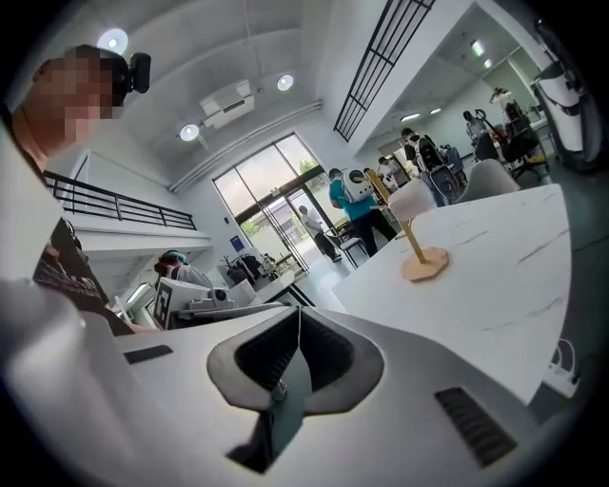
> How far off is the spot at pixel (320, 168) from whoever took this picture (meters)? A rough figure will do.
4.6 m.
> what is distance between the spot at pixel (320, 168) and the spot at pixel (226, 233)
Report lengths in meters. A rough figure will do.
3.7 m.
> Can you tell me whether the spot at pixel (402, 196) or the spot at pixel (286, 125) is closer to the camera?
The spot at pixel (402, 196).
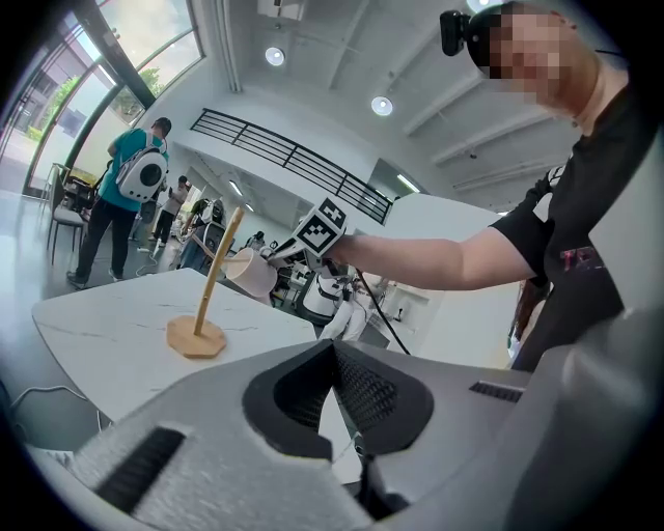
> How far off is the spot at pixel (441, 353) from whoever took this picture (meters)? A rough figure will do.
1.5 m.
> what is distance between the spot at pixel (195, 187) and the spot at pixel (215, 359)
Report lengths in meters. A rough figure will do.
6.3 m.
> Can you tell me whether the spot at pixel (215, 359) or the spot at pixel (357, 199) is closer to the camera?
The spot at pixel (215, 359).
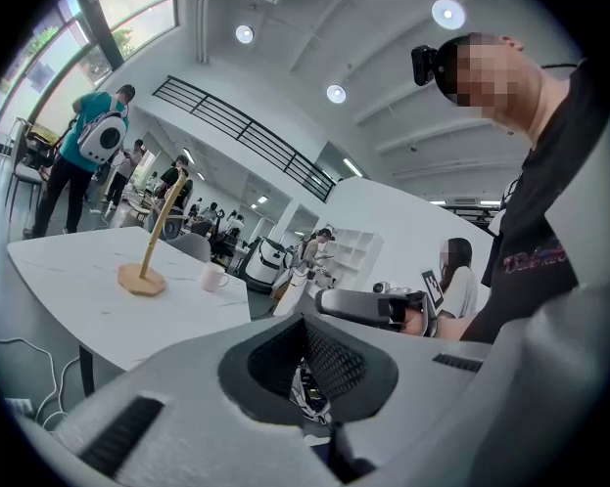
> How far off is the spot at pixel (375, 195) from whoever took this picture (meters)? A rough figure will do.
2.8 m.
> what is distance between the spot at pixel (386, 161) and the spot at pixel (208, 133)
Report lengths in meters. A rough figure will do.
5.8 m.
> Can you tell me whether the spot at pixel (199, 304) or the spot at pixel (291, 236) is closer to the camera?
The spot at pixel (199, 304).
